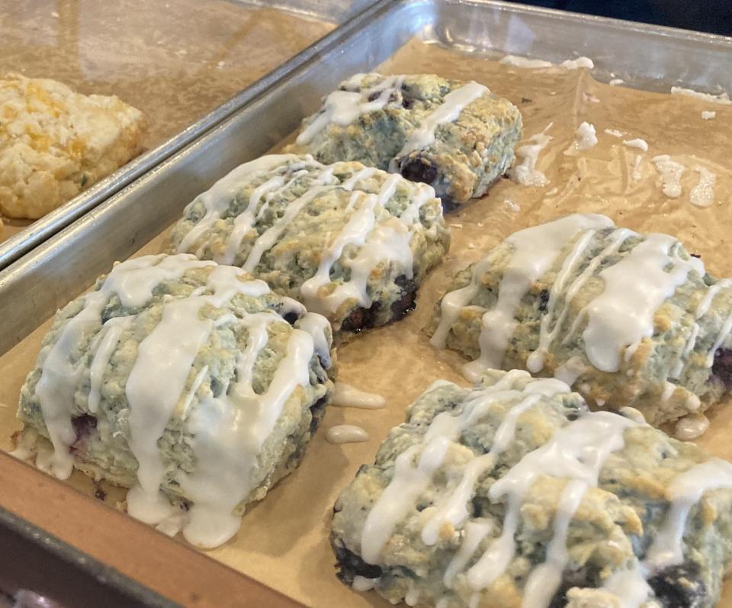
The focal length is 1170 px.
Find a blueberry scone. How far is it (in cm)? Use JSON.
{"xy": [180, 390], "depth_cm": 33.8}
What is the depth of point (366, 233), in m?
0.41
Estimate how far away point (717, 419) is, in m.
0.38
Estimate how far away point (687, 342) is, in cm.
37.1
